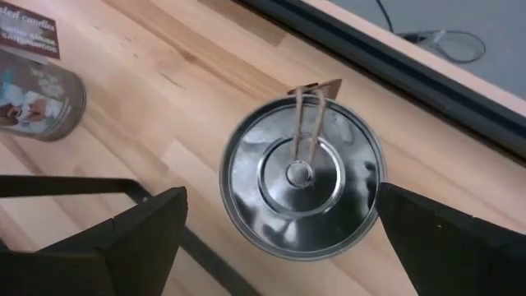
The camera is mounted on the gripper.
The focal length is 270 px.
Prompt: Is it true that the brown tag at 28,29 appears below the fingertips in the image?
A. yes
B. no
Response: B. no

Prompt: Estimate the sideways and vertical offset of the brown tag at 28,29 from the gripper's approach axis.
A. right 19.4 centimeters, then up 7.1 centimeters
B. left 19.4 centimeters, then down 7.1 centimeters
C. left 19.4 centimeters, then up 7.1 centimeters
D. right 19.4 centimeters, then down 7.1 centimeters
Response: C. left 19.4 centimeters, then up 7.1 centimeters

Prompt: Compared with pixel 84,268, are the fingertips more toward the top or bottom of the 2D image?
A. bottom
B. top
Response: B. top

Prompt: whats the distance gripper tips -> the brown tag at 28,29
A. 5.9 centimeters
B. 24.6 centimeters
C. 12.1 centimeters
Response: B. 24.6 centimeters

